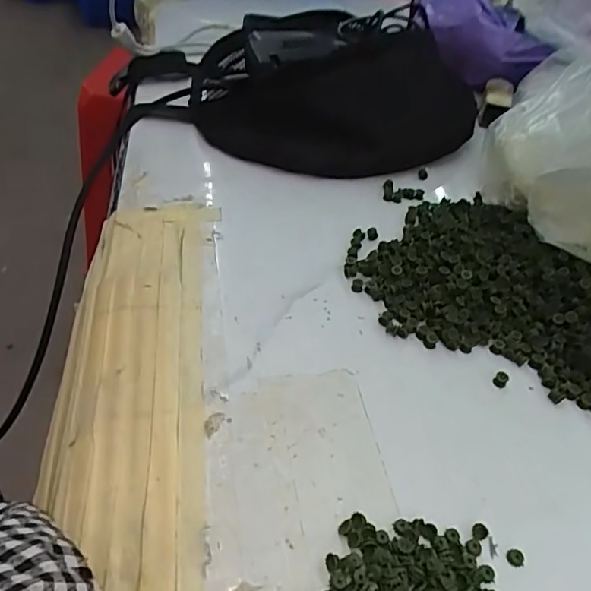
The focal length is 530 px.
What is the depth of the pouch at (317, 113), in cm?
43.9
